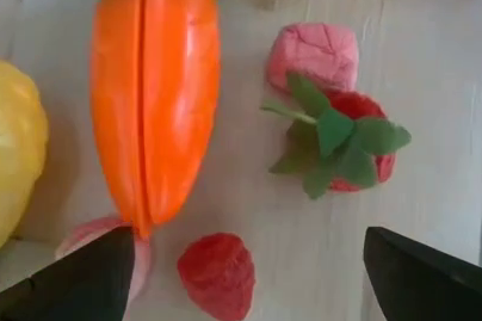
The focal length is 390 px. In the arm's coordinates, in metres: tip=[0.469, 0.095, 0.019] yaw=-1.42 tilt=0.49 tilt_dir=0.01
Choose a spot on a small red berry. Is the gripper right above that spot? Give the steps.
Small red berry: at (216, 277)
Going straight down, the gripper lands at: (249, 242)
Error right in the image ≈ -0.013 m
Error up in the image ≈ -0.009 m
Image right, in the arm's axes = (cos(yaw), sin(yaw)) = (cos(-1.42), sin(-1.42)) = (0.150, -0.989)
Image up, in the arm's axes = (-sin(yaw), cos(yaw)) = (0.989, 0.150)
Move = error right × image right + error up × image up = -0.013 × (0.150, -0.989) + (-0.009) × (0.989, 0.150) = (-0.011, 0.012) m
Target = tip + move = (0.469, 0.095) + (-0.011, 0.012) = (0.458, 0.107) m
Distance to move = √((-0.011)² + 0.012²) = 0.016 m
Lined up (within 0.02 m)? 0.016 < 0.02, so yes
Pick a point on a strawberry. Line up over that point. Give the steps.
Strawberry: at (339, 143)
Going straight down, the gripper lands at: (249, 242)
Error right in the image ≈ 0.021 m
Error up in the image ≈ 0.028 m
Image right, in the arm's axes = (cos(yaw), sin(yaw)) = (cos(-1.42), sin(-1.42)) = (0.150, -0.989)
Image up, in the arm's axes = (-sin(yaw), cos(yaw)) = (0.989, 0.150)
Move = error right × image right + error up × image up = 0.021 × (0.150, -0.989) + 0.028 × (0.989, 0.150) = (0.031, -0.017) m
Target = tip + move = (0.469, 0.095) + (0.031, -0.017) = (0.500, 0.078) m
Distance to move = √(0.031² + (-0.017)²) = 0.035 m
Already lined up (within 0.02 m)? 0.035 ≥ 0.02, so no
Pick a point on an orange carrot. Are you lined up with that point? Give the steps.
Orange carrot: at (152, 97)
Going straight down, the gripper lands at: (249, 242)
Error right in the image ≈ -0.030 m
Error up in the image ≈ 0.036 m
Image right, in the arm's axes = (cos(yaw), sin(yaw)) = (cos(-1.42), sin(-1.42)) = (0.150, -0.989)
Image up, in the arm's axes = (-sin(yaw), cos(yaw)) = (0.989, 0.150)
Move = error right × image right + error up × image up = -0.030 × (0.150, -0.989) + 0.036 × (0.989, 0.150) = (0.031, 0.035) m
Target = tip + move = (0.469, 0.095) + (0.031, 0.035) = (0.500, 0.130) m
Distance to move = √(0.031² + 0.035²) = 0.047 m
Lined up (within 0.02 m)? 0.047 ≥ 0.02, so no
